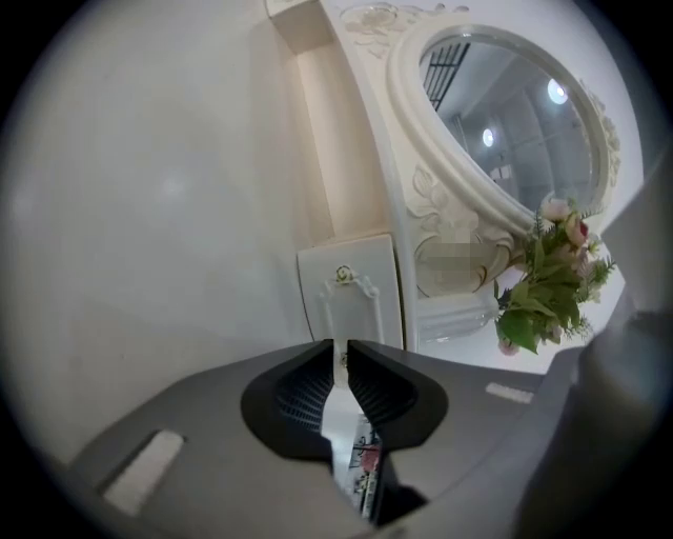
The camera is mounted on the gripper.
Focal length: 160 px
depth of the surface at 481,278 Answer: 21.6 cm
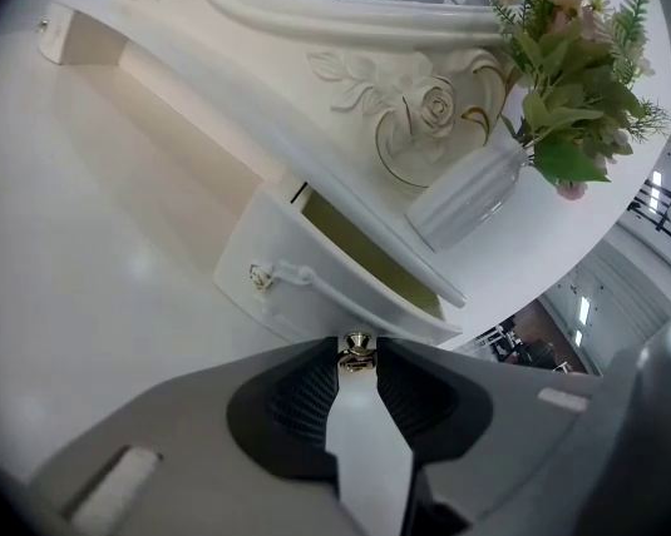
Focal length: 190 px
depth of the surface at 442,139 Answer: 16.1 cm
